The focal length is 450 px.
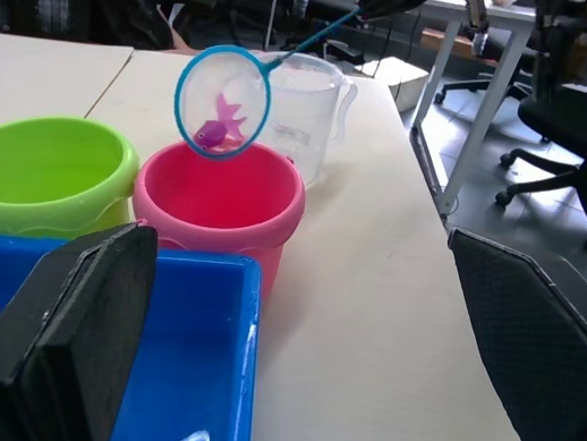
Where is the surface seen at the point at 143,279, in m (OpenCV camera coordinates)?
(-0.030, 0.012, 0.089)

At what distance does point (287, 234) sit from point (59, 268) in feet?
0.662

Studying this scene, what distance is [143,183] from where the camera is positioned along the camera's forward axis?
268 mm

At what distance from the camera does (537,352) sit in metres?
0.069

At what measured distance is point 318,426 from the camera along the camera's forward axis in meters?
0.260

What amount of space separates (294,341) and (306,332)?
12 millimetres

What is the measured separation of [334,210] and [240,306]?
0.220 meters

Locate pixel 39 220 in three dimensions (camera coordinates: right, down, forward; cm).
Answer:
(-14.0, 0.0, 24.3)

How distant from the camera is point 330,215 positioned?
42.4 centimetres

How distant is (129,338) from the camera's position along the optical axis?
80mm

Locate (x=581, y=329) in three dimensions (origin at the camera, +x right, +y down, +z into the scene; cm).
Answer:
(4.0, 1.5, 6.1)

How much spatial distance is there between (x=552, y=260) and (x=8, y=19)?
1.087m

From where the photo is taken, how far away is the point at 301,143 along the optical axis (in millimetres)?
405

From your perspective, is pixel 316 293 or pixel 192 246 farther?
pixel 316 293

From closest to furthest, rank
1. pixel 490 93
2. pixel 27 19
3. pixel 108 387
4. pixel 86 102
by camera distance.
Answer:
pixel 108 387 → pixel 86 102 → pixel 27 19 → pixel 490 93

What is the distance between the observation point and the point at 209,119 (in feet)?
0.926

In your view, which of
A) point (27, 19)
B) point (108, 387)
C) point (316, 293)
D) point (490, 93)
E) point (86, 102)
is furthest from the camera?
point (490, 93)

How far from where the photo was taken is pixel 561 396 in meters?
0.064

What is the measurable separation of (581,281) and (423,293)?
0.978 feet

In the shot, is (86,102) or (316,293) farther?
(86,102)

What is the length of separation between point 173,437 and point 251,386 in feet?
0.240

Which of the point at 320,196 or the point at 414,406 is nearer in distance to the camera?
the point at 414,406

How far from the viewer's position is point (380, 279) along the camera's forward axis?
36.3cm
